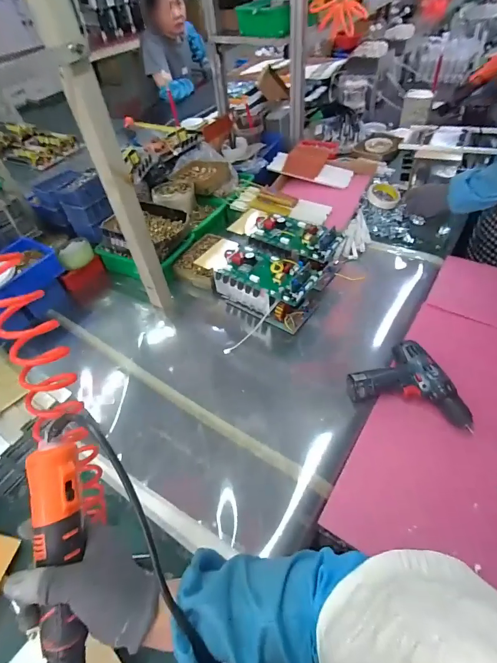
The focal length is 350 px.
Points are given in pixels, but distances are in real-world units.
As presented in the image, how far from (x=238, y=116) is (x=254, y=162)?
0.230 m

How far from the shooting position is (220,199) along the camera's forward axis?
1.129 meters

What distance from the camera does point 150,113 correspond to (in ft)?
7.387

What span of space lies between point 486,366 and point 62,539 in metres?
0.901

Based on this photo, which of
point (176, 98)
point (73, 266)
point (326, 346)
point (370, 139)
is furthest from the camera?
point (176, 98)

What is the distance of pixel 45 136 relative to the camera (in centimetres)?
177.2

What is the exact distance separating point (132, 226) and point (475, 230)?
3.637 feet

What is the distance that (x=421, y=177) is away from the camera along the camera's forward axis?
3.793ft

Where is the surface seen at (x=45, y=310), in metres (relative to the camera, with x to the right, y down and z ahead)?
(-0.563, -0.059, 0.969)

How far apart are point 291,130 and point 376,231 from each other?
627 millimetres

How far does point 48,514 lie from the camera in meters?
0.307

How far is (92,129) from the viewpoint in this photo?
604mm

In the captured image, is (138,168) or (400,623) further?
(138,168)

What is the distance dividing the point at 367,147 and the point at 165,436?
134.5cm

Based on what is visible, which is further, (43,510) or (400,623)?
(43,510)

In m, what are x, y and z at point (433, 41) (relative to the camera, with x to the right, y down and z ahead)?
(1.048, -1.646, 1.988)

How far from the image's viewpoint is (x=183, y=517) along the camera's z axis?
0.588 meters

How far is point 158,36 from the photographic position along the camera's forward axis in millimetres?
2031

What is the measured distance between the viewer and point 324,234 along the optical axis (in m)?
0.867

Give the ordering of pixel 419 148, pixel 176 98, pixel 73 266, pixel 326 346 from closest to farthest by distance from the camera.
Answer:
pixel 326 346
pixel 73 266
pixel 419 148
pixel 176 98

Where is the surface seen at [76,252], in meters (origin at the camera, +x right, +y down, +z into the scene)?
(-0.476, -0.218, 0.972)

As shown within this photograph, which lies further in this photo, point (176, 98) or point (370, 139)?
point (176, 98)

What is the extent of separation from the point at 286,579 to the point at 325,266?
0.772 meters
